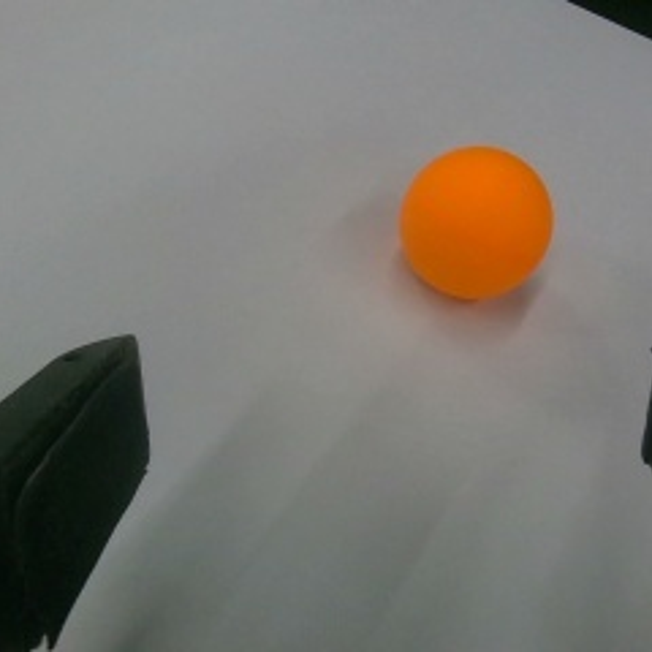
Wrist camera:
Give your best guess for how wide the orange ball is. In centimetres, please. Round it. Around 4 centimeters.
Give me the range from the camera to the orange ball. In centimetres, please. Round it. Around 14 centimeters.
